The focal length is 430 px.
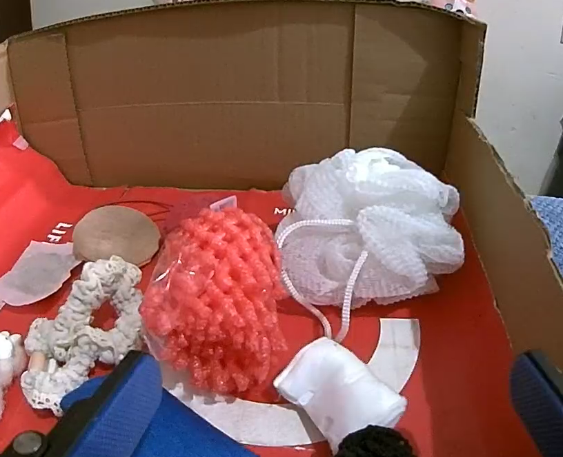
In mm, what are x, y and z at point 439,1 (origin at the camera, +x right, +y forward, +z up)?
(382, 900, 579)

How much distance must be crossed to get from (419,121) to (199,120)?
15.0cm

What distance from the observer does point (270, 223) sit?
0.276 metres

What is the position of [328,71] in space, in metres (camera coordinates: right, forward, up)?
(0.028, 0.255, 0.100)

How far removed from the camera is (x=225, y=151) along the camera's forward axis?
296 millimetres

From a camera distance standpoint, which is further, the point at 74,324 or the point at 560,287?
the point at 74,324

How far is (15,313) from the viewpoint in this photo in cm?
20.3

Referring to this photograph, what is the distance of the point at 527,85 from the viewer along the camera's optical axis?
100.1 centimetres

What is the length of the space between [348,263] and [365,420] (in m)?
0.076

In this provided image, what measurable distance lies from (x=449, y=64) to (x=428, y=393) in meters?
0.195

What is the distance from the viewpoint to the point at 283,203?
0.294m

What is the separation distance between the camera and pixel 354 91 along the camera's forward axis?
0.842 feet

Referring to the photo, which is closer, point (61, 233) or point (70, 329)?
point (70, 329)

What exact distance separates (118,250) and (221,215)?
0.287 ft

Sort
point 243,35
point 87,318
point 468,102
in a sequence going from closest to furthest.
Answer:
point 87,318, point 468,102, point 243,35

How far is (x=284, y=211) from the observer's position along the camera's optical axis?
286 mm

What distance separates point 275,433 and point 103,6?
1.407m

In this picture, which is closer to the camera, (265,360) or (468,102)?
(265,360)

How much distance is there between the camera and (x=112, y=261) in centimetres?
18.3

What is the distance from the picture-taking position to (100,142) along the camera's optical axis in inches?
12.12

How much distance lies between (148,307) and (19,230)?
0.192 metres

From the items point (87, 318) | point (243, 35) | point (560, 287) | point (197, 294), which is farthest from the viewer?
point (243, 35)

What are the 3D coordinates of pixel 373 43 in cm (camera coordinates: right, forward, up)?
(5.4, 23.8, 11.5)
